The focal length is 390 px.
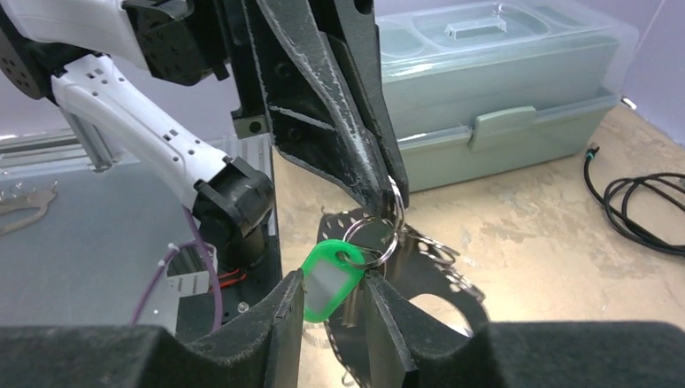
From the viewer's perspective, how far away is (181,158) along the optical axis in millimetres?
416

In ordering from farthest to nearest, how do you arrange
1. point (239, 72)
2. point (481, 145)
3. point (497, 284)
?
point (481, 145), point (497, 284), point (239, 72)

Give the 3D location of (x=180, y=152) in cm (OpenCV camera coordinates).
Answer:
(-17.6, -4.5, 41.7)

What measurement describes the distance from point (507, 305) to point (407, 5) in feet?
1.56

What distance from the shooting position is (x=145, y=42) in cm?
28.1

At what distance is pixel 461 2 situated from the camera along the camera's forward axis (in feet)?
2.08

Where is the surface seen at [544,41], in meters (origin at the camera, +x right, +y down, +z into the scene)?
(0.266, -0.201, 0.506)

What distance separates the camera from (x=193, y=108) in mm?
725

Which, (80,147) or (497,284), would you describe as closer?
(497,284)

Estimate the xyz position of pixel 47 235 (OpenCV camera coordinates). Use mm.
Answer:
(-446, 62, 569)

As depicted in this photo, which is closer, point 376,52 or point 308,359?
point 376,52

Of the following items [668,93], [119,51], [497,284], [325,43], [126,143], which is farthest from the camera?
[668,93]

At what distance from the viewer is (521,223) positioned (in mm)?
557

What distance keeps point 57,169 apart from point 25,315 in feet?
1.02

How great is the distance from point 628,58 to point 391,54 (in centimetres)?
35.6

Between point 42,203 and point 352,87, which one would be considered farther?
point 42,203

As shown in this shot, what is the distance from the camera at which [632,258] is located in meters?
0.51

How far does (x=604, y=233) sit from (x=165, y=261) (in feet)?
2.01

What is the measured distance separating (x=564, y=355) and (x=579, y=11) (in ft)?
2.28

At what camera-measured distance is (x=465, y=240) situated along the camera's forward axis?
537mm

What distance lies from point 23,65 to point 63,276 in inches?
11.16

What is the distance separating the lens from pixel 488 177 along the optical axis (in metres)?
0.63

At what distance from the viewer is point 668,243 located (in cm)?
52.1
